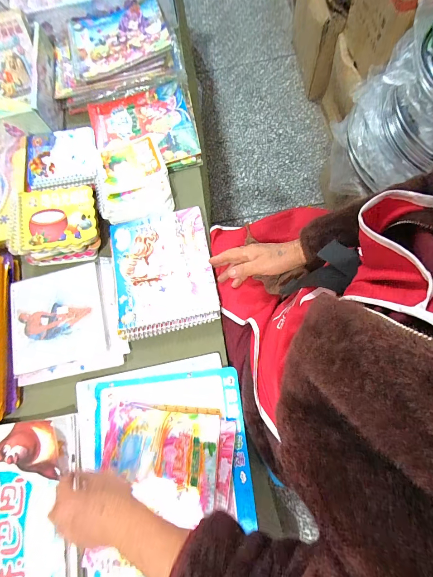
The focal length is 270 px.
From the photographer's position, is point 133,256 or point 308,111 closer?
point 133,256

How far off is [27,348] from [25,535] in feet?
0.950

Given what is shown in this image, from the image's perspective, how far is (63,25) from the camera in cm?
66.1

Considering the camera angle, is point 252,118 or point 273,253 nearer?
point 273,253

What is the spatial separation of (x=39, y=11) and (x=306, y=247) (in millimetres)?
821

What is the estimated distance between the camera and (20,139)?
60.1cm

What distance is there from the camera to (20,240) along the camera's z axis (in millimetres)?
505

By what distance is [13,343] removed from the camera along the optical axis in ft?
1.659

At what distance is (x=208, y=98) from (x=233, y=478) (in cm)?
146.1

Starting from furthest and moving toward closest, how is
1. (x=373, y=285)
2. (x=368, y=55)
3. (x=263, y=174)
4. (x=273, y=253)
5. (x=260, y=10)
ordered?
(x=260, y=10) > (x=263, y=174) > (x=368, y=55) > (x=273, y=253) > (x=373, y=285)

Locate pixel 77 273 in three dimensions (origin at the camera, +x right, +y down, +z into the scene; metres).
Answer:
(-0.270, -0.029, 0.532)

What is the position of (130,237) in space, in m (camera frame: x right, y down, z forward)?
(-0.172, -0.102, 0.549)

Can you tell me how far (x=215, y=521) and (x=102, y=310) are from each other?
372mm

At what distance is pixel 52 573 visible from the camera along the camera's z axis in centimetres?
41.5

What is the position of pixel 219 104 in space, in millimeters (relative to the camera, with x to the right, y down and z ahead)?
(16, -858, 1281)

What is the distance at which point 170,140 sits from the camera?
60.5cm

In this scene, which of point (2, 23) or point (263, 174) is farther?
point (263, 174)

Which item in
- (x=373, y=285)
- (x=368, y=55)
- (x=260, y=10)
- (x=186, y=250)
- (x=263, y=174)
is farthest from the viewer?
(x=260, y=10)

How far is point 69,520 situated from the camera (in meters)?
0.309

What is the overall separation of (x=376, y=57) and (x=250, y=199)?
22.89 inches

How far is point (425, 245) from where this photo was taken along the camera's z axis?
0.209 meters

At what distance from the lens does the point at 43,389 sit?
0.505 metres

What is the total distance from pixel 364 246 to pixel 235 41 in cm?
156.1
